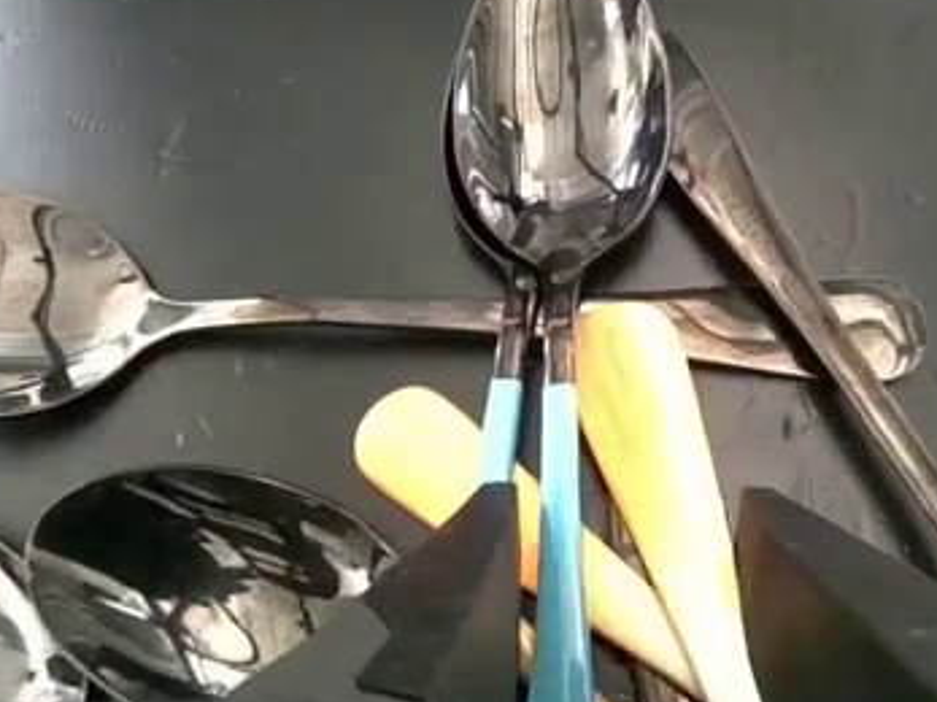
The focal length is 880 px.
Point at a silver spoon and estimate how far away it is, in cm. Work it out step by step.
Pixel: (198, 562)
Edge pixels: (67, 650), (298, 489)
Size in pixels = √((298 − 67)² + (650 − 489)²) = 282 px
Physical size ≈ 3.9 cm
Distance = focal length × physical size / size in pixels = 880 × 3.9 / 282 = 12.2 cm
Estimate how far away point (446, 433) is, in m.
0.13
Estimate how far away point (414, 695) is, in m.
0.06
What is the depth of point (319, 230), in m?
0.15
